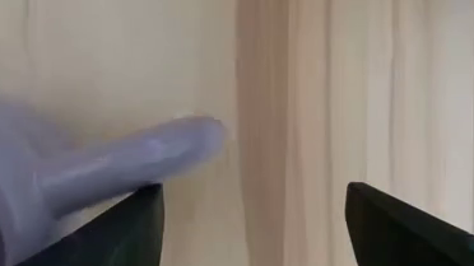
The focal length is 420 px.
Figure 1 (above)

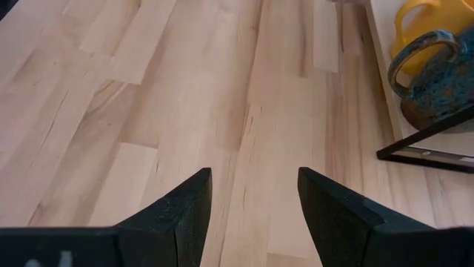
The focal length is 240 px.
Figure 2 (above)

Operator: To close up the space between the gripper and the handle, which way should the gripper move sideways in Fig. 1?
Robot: Left
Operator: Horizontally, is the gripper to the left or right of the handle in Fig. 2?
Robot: Left
